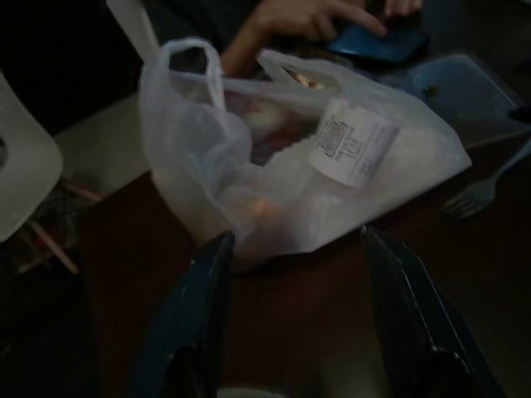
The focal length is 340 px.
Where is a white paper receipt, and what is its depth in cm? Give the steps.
Position in the image: (347, 149)
Endpoints: (332, 179), (367, 110)
Size in the image = √((367 - 332)² + (179 - 110)²) = 77 px
True size ≈ 5.6 cm
Depth = focal length · true size / size in the image = 340 · 5.6 / 77 = 24.7 cm
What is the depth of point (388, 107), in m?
0.29
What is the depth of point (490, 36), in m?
0.43
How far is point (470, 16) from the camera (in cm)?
46.9
